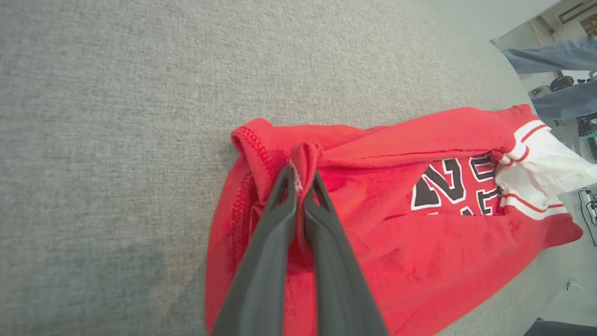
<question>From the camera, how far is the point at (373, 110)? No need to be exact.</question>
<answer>184 mm</answer>
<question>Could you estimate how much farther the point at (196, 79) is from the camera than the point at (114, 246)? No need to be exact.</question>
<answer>31 mm</answer>
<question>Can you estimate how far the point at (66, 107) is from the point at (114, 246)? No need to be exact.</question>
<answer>58 mm</answer>
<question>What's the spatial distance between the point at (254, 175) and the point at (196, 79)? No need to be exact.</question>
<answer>59 mm</answer>
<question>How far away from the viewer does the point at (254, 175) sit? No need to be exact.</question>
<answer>108 mm</answer>
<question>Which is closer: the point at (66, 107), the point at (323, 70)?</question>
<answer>the point at (66, 107)</answer>
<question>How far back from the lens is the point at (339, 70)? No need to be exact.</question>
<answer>176 mm</answer>
